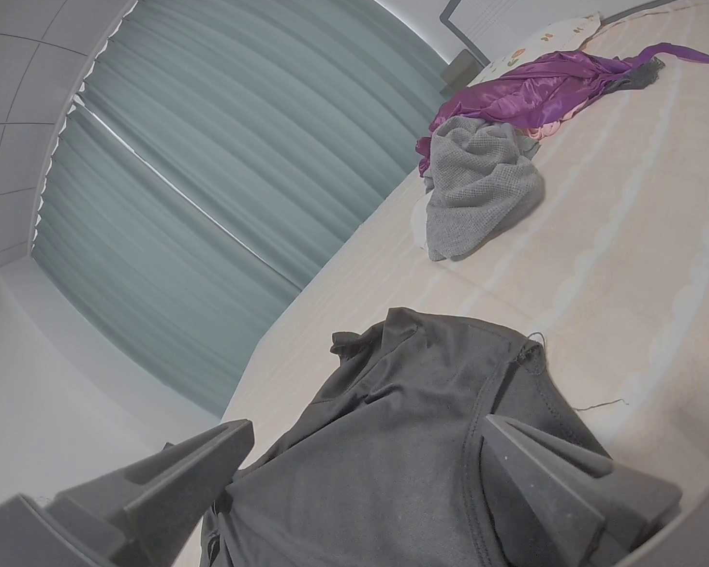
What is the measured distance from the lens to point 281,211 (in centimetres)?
147.4

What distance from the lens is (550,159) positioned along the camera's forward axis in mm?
252

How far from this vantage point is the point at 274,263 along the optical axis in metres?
1.581

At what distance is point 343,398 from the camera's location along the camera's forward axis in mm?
243

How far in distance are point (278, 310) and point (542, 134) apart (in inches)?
65.77

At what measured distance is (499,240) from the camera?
241mm

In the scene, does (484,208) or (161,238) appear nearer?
(484,208)

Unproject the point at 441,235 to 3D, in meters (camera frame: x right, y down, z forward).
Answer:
(0.107, -0.060, 0.298)

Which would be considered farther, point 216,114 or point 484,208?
point 216,114

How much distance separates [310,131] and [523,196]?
1425 millimetres

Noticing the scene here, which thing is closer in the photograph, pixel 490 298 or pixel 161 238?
pixel 490 298

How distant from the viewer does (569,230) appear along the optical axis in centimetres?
16.7

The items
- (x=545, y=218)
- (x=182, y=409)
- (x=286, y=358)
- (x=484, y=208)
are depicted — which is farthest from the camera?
(x=182, y=409)

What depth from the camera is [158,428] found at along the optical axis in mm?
1579

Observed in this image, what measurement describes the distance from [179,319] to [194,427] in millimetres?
1035

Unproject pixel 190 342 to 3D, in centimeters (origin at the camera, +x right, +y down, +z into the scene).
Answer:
(-131.9, 45.9, 176.3)

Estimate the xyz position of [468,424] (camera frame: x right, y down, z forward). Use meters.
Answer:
(0.072, 0.087, 0.134)

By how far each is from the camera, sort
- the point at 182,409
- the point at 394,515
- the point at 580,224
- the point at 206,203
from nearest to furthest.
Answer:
the point at 394,515 → the point at 580,224 → the point at 206,203 → the point at 182,409

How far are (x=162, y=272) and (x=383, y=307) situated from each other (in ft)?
6.128

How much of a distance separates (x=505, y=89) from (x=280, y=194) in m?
1.339

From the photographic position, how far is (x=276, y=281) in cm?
162.2

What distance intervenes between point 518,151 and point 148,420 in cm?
268.7

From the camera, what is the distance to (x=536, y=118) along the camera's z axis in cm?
29.6
